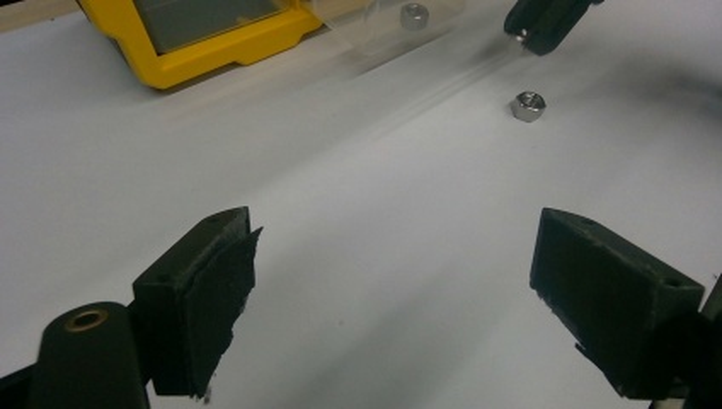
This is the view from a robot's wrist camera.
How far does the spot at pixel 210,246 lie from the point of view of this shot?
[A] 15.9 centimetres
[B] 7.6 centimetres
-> B
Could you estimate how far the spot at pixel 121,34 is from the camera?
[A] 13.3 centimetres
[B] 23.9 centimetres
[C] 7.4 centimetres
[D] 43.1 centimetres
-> B
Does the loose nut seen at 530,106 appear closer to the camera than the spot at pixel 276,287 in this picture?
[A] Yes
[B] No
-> B
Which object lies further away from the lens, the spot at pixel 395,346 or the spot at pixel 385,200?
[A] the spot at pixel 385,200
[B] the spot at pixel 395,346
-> A
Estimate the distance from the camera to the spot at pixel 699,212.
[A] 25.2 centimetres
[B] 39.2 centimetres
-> A
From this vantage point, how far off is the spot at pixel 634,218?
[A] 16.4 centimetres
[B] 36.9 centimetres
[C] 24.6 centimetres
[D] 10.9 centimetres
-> C
